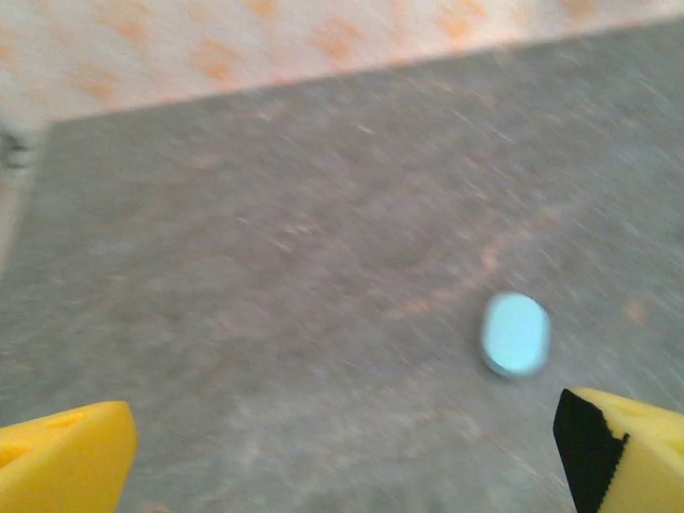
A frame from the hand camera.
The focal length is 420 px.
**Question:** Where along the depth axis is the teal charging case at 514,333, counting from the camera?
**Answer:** 296 mm

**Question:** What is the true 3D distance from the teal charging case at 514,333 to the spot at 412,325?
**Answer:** 75 mm

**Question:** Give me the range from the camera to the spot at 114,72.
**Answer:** 478 mm

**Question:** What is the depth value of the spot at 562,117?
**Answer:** 430 mm

